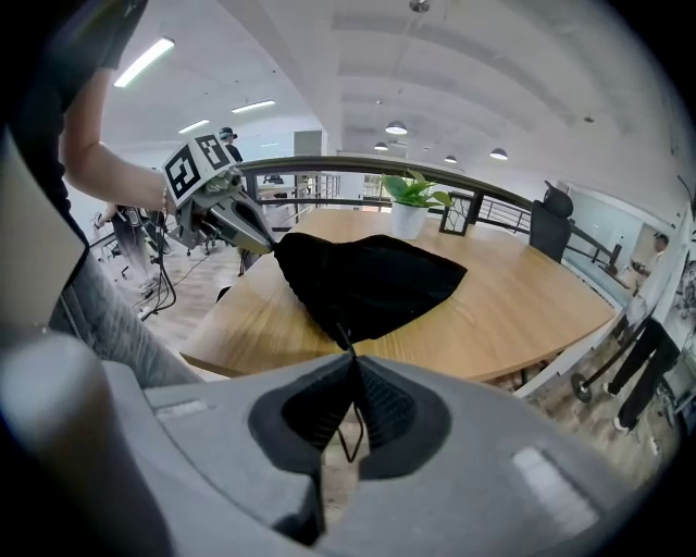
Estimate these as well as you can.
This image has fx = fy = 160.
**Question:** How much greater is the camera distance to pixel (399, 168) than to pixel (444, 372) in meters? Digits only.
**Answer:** 0.639

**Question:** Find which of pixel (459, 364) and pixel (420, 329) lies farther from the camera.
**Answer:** pixel (420, 329)

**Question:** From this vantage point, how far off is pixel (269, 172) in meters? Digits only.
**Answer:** 0.781

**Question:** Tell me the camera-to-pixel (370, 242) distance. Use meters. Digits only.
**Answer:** 0.394

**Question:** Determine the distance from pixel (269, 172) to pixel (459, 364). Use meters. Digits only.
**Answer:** 1.090

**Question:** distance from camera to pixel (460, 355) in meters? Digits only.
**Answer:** 0.153

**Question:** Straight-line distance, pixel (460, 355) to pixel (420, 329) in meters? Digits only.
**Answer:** 0.056

